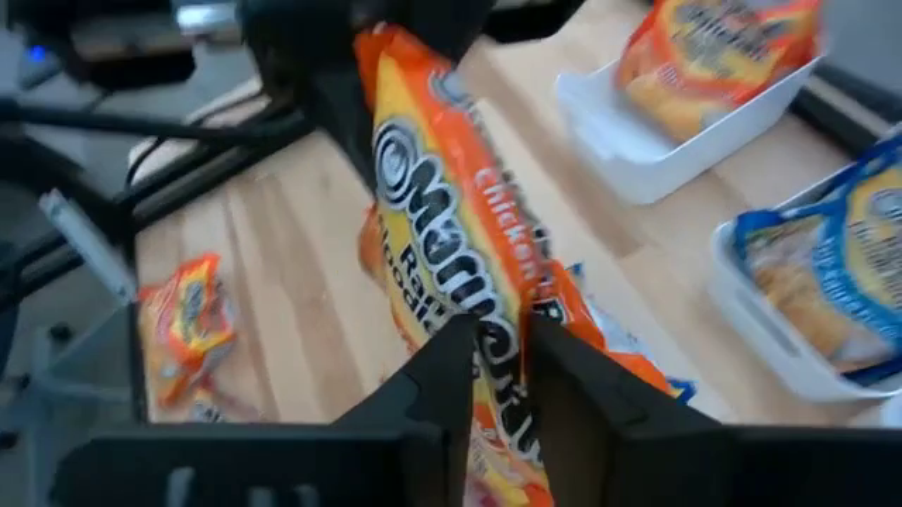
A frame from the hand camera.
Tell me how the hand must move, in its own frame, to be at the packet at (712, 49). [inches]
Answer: right by 8 in, then up by 3 in, then forward by 13 in
